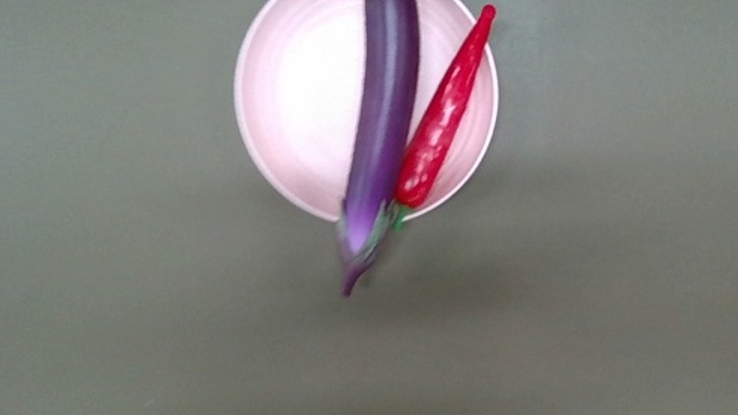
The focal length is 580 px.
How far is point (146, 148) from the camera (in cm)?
47.3
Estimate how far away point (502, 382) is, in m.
0.511
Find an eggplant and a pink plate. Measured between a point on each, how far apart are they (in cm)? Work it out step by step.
Eggplant: pixel (391, 23), depth ≈ 39.9 cm
Pink plate: pixel (298, 84), depth ≈ 45.8 cm
Gap across the image ≈ 8.3 cm
Depth gap = 45.8 − 39.9 = 5.9 cm
Distance = √(gap across the image² + depth gap²) = √(8.3² + 5.9²) = 10.2 cm
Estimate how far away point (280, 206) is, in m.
0.483
